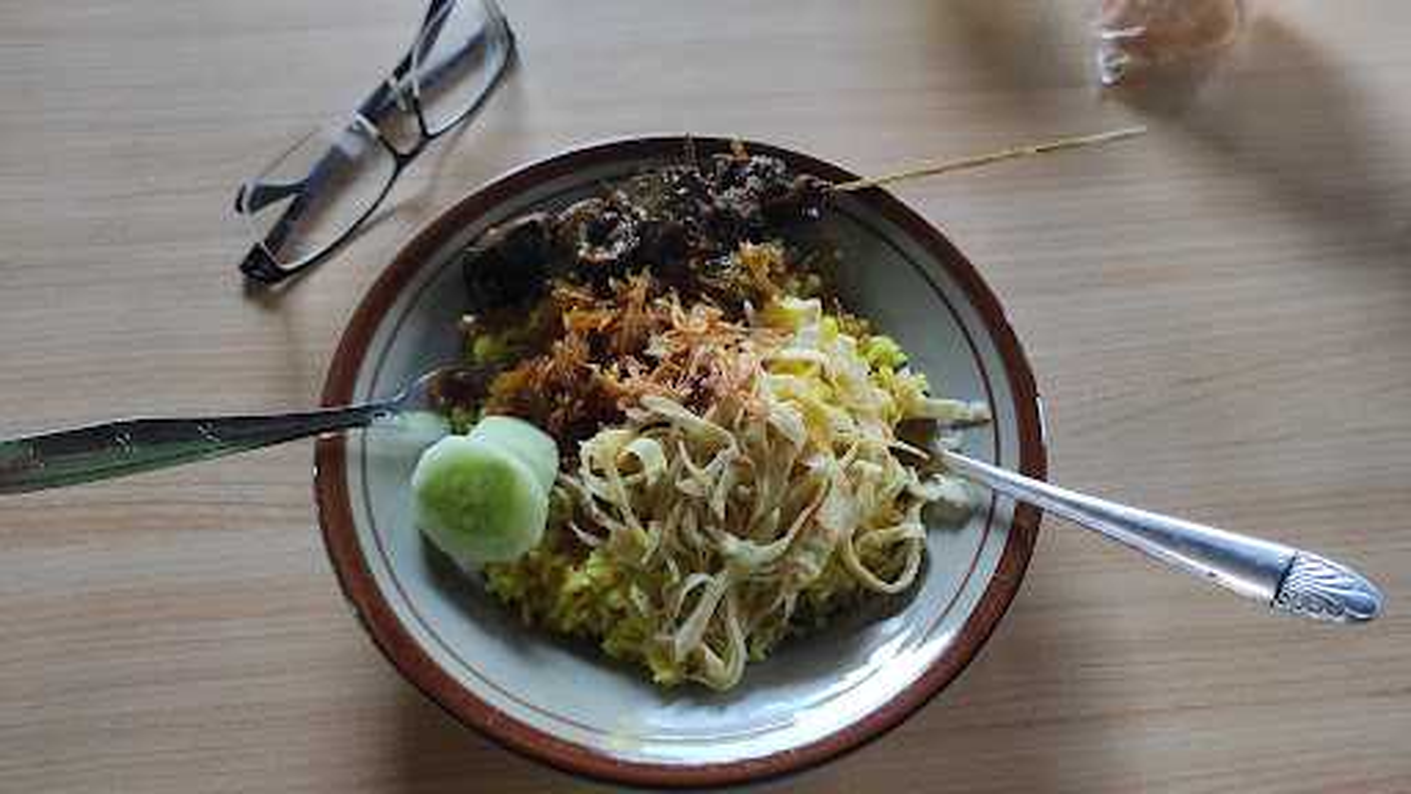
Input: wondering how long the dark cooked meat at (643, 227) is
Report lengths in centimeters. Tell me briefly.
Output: Best guess, 12 centimetres.
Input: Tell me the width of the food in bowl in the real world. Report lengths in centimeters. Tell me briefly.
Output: 16 centimetres wide.
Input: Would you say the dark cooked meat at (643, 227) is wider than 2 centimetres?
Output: yep
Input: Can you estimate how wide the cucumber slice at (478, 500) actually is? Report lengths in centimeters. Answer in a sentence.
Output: That'd be about 4 centimetres.
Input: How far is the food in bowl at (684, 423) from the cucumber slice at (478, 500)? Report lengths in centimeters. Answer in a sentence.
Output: That's roughly 7 centimetres.
